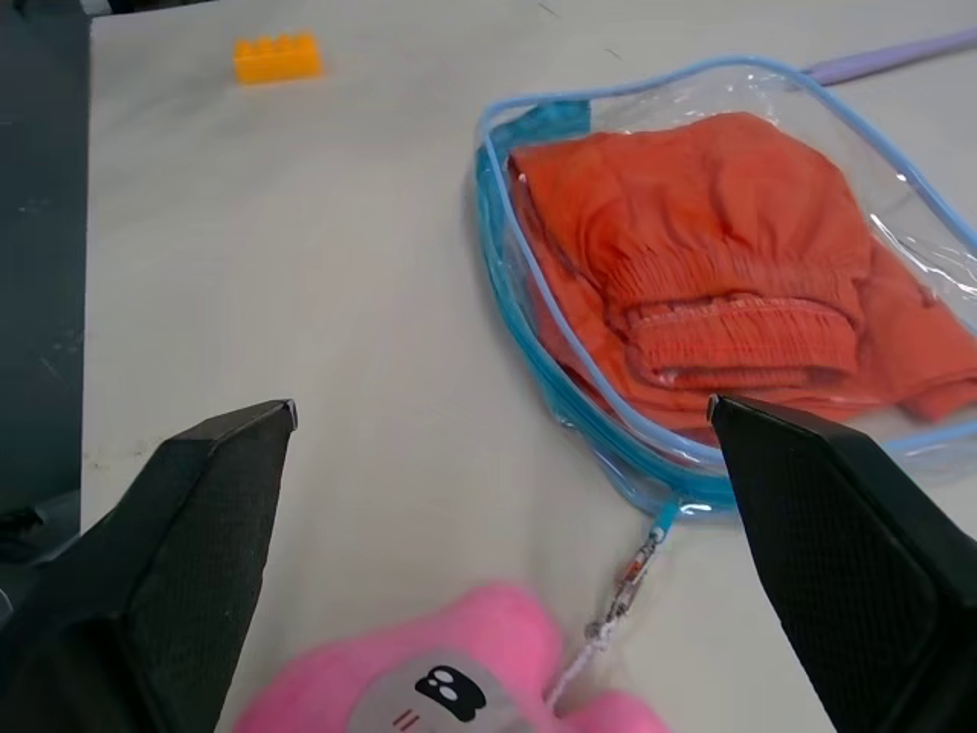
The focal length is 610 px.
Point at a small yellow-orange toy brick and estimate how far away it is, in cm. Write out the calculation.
Location: (290, 57)
Opposite edges: (233, 62), (317, 55)
Apparent size = √((317 - 233)² + (62 - 55)²) = 84 px
Actual size ≈ 5.8 cm
Depth = focal length · actual size / apparent size = 610 · 5.8 / 84 = 42.1 cm
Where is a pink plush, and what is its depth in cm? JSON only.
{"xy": [469, 668], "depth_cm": 14.1}
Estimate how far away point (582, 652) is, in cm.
17.6
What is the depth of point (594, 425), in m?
0.220
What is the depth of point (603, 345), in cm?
23.9
